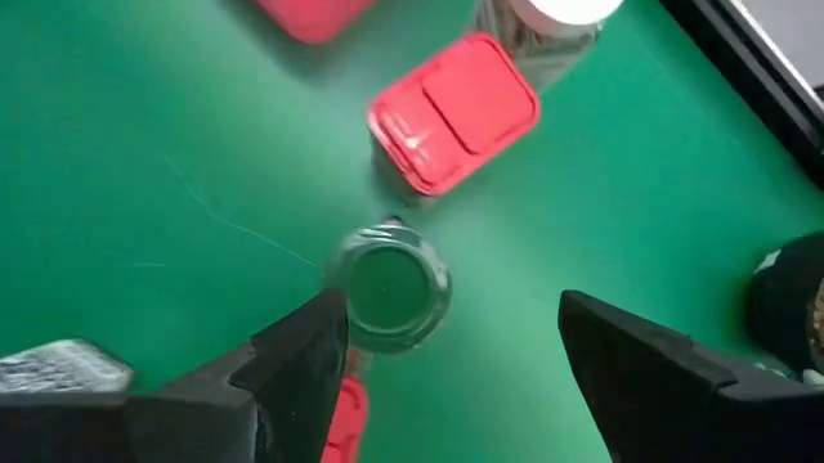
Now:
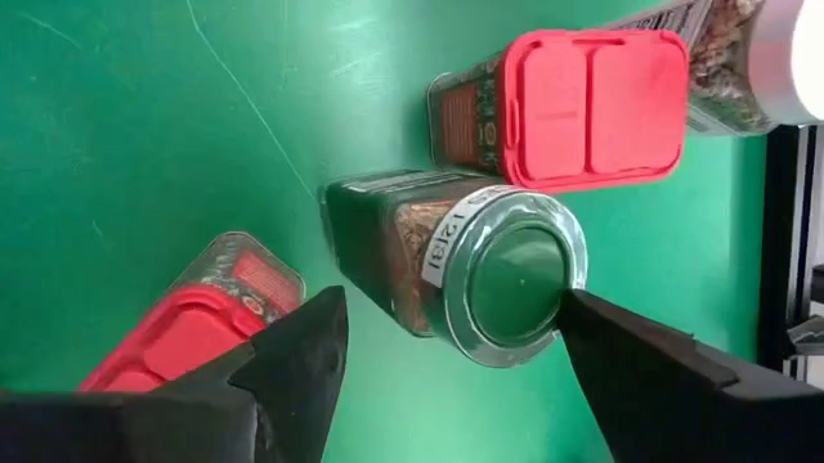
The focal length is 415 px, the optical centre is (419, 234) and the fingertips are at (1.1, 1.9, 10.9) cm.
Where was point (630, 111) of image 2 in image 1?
[474, 99]
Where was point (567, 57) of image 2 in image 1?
[409, 97]
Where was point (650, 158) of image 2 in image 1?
[513, 118]
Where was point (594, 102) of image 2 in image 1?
[445, 110]
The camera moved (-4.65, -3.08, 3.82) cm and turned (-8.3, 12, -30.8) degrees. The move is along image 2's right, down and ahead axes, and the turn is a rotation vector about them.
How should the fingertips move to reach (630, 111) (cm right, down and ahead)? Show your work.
In image 1: (474, 99)
Lens distortion: small
Corrected for the turn = (474, 99) rotated by (8.3, -12, 30.8) degrees = (471, 62)
Parallax in x = 471 - 630 = -159 px
Pixels from centre = 471 - 419 = 52 px
Depth = (focal length * move right - pixels from centre * move ahead) / parallax = (415 * (-4.65) - 52 * 3.82) / (-159) = (-1929.75 - 198.64) / (-159) = -2128.39 / (-159) = 13.4 cm
Right of the camera = (x - centre x) * depth / focal length = (630 - 419) * 13.4 / 415 = 6.8 cm
Down from the camera = (y - centre y) * depth / focal length = (111 - 234) * 13.4 / 415 = -4.0 cm
Offset = (right, down, depth) - fingertips = (6.8, -4.0, 13.4) - (1.1, 1.9, 10.9) = (5.7, -5.9, 2.5) cm
Between the fingers? no
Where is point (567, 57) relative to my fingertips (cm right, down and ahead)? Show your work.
In image 1: (409, 97)
Lens distortion: small
Corrected for the turn = (409, 97) rotated by (8.3, -12, 30.8) degrees = (416, 20)
Parallax in x = 416 - 567 = -151 px
Pixels from centre = 416 - 419 = -3 px
Depth = (focal length * move right - pixels from centre * move ahead) / parallax = (415 * (-4.65) - (-3) * 3.82) / (-151) = (-1929.75 - (-11.46)) / (-151) = -1918.29 / (-151) = 12.7 cm
Right of the camera = (x - centre x) * depth / focal length = (567 - 419) * 12.7 / 415 = 4.5 cm
Down from the camera = (y - centre y) * depth / focal length = (57 - 234) * 12.7 / 415 = -5.4 cm
Offset = (right, down, depth) - fingertips = (4.5, -5.4, 12.7) - (1.1, 1.9, 10.9) = (3.4, -7.3, 1.8) cm
Between the fingers? no
